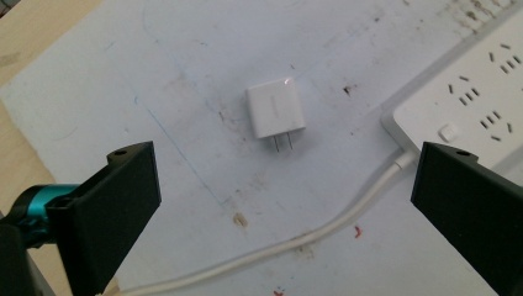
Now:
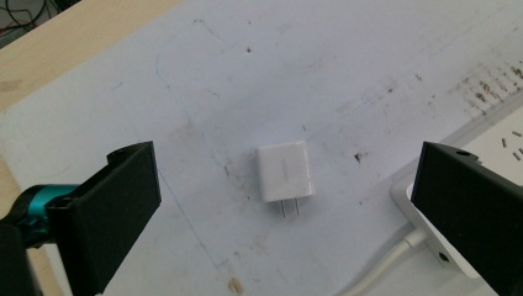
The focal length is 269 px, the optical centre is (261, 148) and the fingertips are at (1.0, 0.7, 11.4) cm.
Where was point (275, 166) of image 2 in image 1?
[266, 104]
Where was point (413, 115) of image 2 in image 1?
[401, 42]
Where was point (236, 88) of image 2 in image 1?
[222, 35]
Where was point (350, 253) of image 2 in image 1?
[345, 181]
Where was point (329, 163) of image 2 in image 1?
[319, 98]
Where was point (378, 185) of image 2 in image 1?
[368, 115]
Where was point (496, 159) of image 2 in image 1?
[484, 75]
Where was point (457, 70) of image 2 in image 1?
out of view
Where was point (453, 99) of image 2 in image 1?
[442, 21]
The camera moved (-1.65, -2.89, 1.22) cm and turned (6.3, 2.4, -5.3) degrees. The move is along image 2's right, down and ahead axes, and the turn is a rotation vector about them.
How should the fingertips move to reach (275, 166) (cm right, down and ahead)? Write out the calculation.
In image 1: (266, 104)
Lens distortion: small
Without the rotation = (266, 104) rotated by (-6.3, -2.4, 5.3) degrees = (257, 134)
Disparity in y = 134 − 166 = -32 px
Pixels from centre = 134 − 148 = -14 px
Depth = (focal length × move down − pixels from centre × move ahead) ÷ disparity = (269 × (-2.89) − (-14) × 1.22) ÷ (-32) = (-777.41 − (-17.08)) ÷ (-32) = -760.33 ÷ (-32) = 23.8 cm
Right of the camera = (x − centre x) × depth ÷ focal length = (275 − 261) × 23.8 ÷ 269 = 1.2 cm
Down from the camera = (y − centre y) × depth ÷ focal length = (166 − 148) × 23.8 ÷ 269 = 1.6 cm
From the fingertips = (right, down, depth) − fingertips = (1.2, 1.6, 23.8) − (1.0, 0.7, 11.4) = (0.2, 0.9, 12.4) cm
Is that point where the fingertips would close? no
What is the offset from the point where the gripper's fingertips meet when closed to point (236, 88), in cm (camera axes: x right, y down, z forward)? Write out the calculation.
In image 1: (222, 35)
Lens distortion: small
Without the rotation = (222, 35) rotated by (-6.3, -2.4, 5.3) degrees = (221, 64)
Disparity in y = 64 − 88 = -24 px
Pixels from centre = 64 − 148 = -84 px
Depth = (focal length × move down − pixels from centre × move ahead) ÷ disparity = (269 × (-2.89) − (-84) × 1.22) ÷ (-24) = (-777.41 − (-102.48)) ÷ (-24) = -674.93 ÷ (-24) = 28.1 cm
Right of the camera = (x − centre x) × depth ÷ focal length = (236 − 261) × 28.1 ÷ 269 = -2.6 cm
Down from the camera = (y − centre y) × depth ÷ focal length = (88 − 148) × 28.1 ÷ 269 = -6.3 cm
From the fingertips = (right, down, depth) − fingertips = (-2.6, -6.3, 28.1) − (1.0, 0.7, 11.4) = (-3.6, -7.0, 16.7) cm
Is that point where the fingertips would close? no
